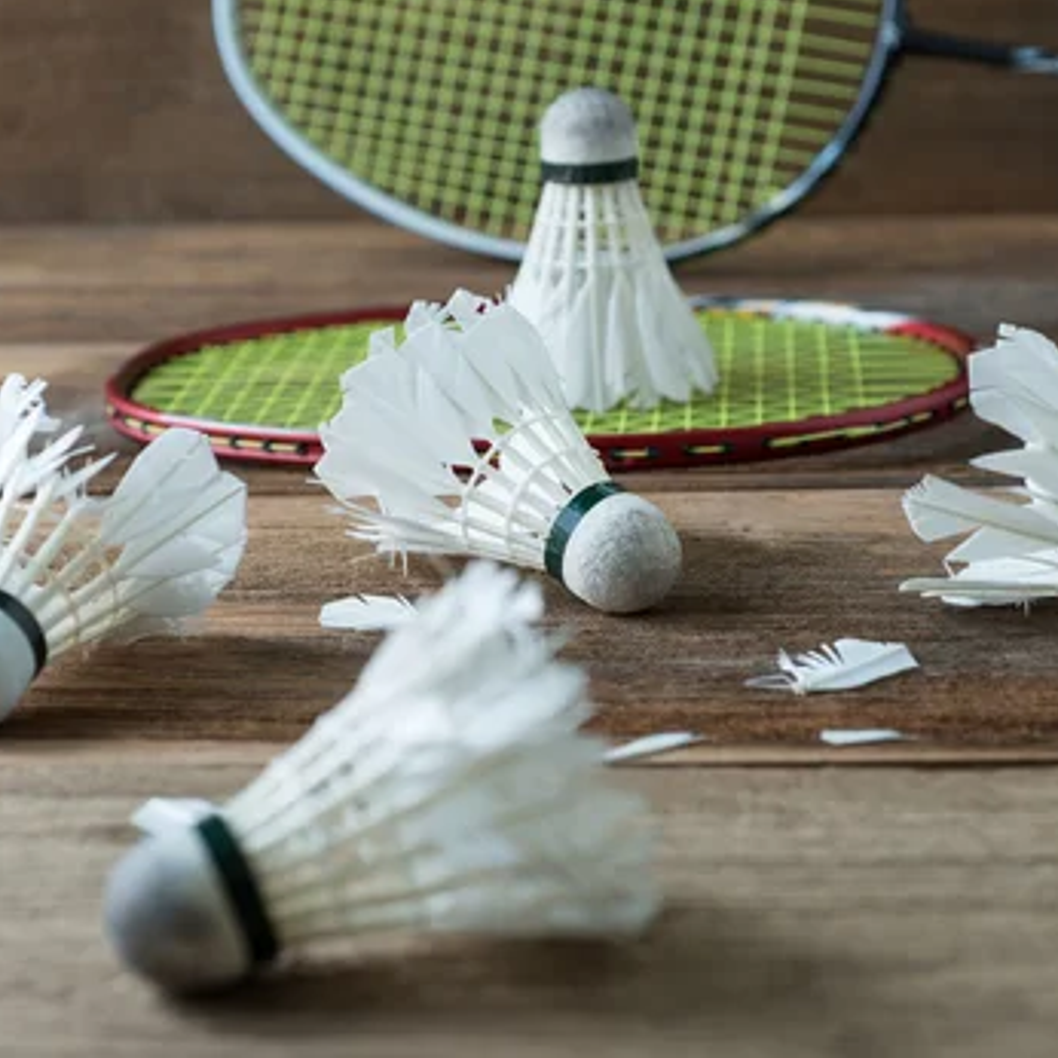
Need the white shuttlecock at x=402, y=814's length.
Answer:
9.0 cm
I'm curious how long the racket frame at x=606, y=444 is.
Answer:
20.8 cm
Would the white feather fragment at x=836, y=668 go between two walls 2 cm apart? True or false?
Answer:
True
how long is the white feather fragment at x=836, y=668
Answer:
3.4 cm
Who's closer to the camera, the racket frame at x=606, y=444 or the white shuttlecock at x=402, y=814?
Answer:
The white shuttlecock
